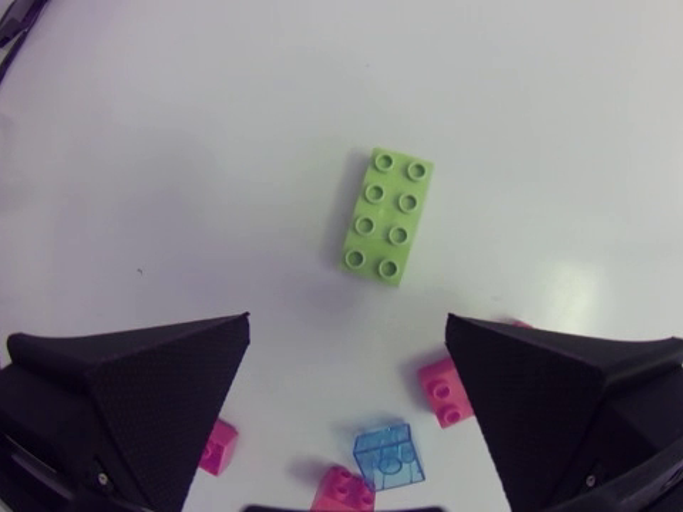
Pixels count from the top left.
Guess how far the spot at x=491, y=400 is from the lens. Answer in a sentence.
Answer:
The estimated depth of the spot at x=491, y=400 from the camera is 7.7 cm.
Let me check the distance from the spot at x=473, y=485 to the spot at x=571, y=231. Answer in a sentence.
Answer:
In the real scene, the spot at x=473, y=485 and the spot at x=571, y=231 are separated by 17.0 cm, point to point.
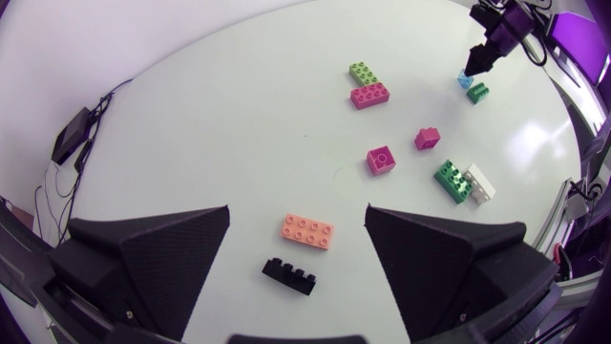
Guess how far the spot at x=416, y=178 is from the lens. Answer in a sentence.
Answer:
The estimated depth of the spot at x=416, y=178 from the camera is 28.6 cm.
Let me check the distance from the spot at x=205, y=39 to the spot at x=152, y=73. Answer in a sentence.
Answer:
In the real scene, the spot at x=205, y=39 and the spot at x=152, y=73 are separated by 19.6 cm, point to point.
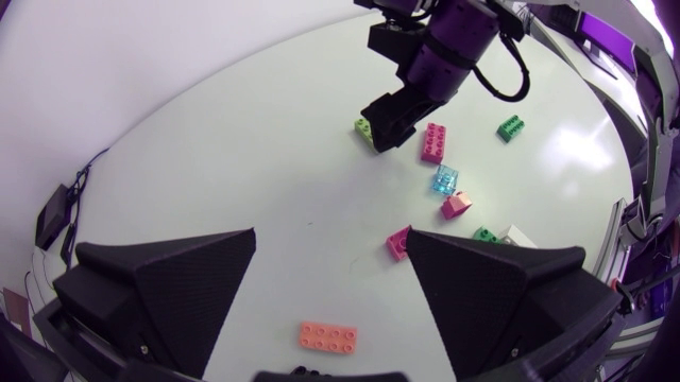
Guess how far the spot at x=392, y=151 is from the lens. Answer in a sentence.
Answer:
The estimated depth of the spot at x=392, y=151 from the camera is 36.1 cm.
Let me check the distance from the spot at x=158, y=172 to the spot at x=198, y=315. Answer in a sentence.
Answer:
In the real scene, the spot at x=158, y=172 and the spot at x=198, y=315 are separated by 44.9 cm, point to point.
